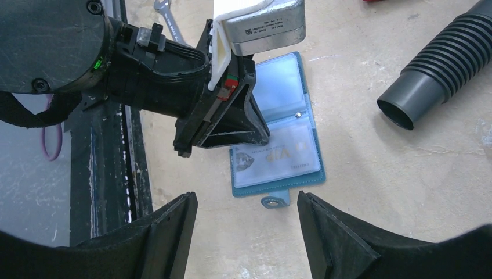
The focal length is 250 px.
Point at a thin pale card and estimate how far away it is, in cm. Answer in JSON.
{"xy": [282, 160], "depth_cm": 27.4}
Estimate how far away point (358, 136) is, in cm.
25.4
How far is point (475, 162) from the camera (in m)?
0.211
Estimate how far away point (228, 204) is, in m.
0.289
